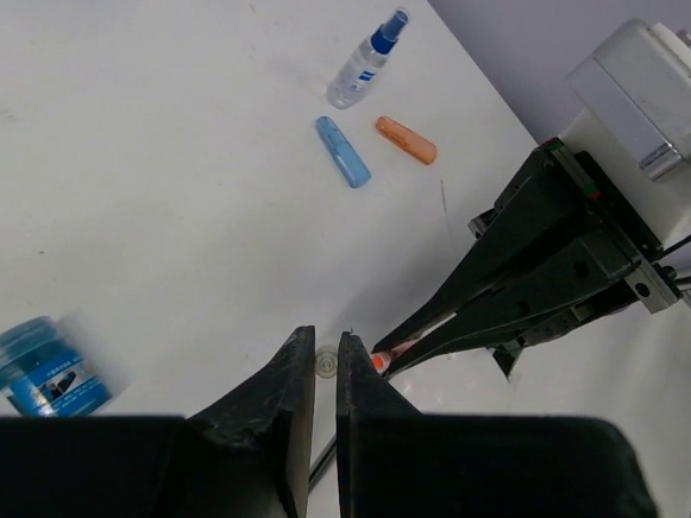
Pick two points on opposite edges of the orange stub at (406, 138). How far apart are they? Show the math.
Physical size: about 8.4 cm
Edge pixels: (377, 120), (435, 157)
Size in the image = sqrt((435 - 377)^2 + (157 - 120)^2) = 69 px
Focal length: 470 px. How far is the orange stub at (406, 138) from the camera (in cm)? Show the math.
Distance = focal length * physical size / size in the image = 470 * 8.4 / 69 = 57.2 cm
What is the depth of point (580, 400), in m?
0.613
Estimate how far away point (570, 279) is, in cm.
18.2
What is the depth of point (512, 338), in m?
0.251
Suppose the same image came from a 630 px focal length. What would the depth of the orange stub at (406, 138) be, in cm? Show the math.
Distance = focal length * physical size / size in the image = 630 * 8.4 / 69 = 76.7 cm
